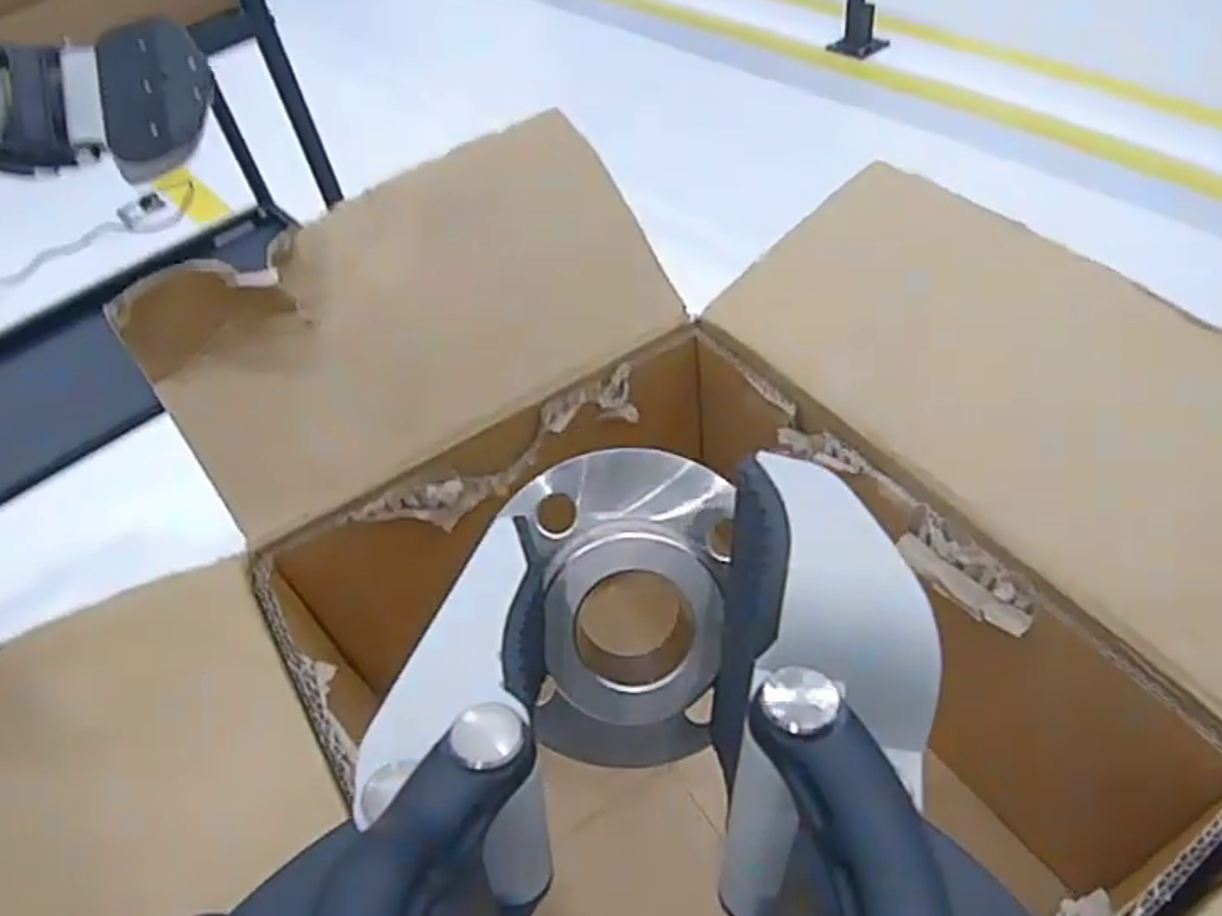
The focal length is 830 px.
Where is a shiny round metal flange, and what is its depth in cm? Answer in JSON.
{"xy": [654, 512], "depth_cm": 13.1}
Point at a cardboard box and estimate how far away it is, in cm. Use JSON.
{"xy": [1187, 568], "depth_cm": 27.7}
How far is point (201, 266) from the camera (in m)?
0.326
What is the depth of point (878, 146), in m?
2.000
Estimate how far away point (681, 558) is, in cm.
12.8
